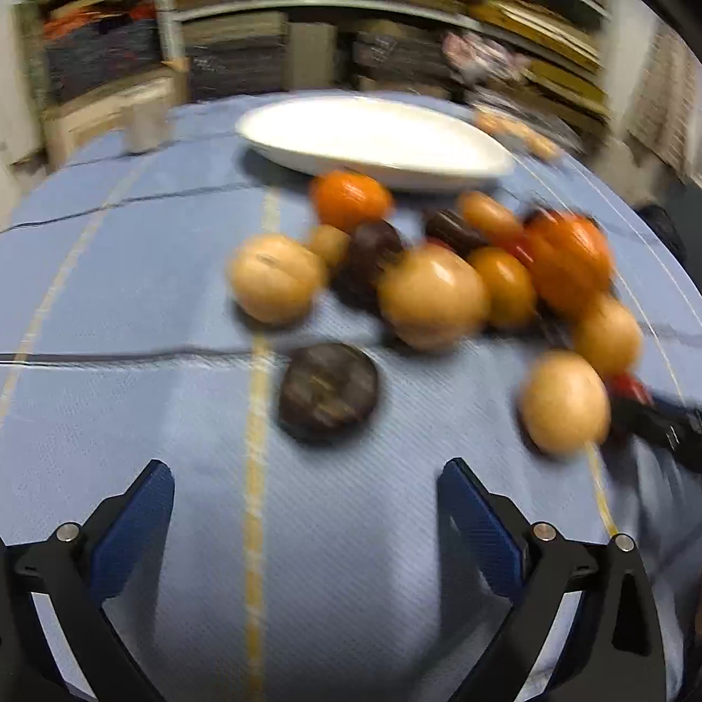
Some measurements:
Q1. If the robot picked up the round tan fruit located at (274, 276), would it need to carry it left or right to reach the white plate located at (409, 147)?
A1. right

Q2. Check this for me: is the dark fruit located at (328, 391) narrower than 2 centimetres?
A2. no

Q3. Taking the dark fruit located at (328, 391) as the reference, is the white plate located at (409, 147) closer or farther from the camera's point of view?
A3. farther

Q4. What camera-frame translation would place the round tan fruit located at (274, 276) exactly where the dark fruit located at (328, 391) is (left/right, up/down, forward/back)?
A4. 2.1 centimetres right, 4.7 centimetres down and 2.2 centimetres back

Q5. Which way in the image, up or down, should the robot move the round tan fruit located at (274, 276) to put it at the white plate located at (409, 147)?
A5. up

